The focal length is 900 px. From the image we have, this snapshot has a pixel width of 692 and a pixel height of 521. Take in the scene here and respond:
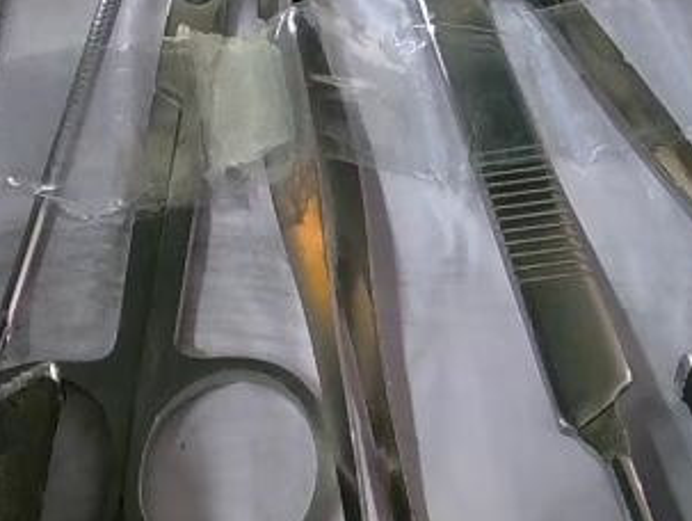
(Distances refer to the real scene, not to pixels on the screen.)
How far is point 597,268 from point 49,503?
6.9 cm

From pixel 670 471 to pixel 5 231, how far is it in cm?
8.4

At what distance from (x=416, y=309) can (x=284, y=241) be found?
0.019 meters

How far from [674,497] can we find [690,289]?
0.091ft

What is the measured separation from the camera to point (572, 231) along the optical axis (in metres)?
0.113

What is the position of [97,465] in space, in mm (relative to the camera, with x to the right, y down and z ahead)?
(-28, 22, 95)

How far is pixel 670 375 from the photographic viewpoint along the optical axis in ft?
0.336

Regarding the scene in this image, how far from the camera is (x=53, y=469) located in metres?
0.094

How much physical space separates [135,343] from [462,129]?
0.053 metres

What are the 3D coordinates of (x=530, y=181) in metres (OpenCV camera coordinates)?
(0.023, -0.010, 0.118)

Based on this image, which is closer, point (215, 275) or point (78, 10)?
point (215, 275)

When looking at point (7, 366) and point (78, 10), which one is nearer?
point (7, 366)

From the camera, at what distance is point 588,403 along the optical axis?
9.6 cm

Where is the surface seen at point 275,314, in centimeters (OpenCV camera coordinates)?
(-0.9, 0.6, 10.7)

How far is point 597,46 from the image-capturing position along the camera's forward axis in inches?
5.30

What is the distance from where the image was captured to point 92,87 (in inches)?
5.11

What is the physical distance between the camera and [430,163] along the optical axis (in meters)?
0.120

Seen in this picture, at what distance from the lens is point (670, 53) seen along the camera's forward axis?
13.3 cm

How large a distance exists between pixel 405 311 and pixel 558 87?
44 mm

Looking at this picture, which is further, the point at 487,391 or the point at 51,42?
the point at 51,42

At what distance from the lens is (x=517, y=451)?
3.80 inches
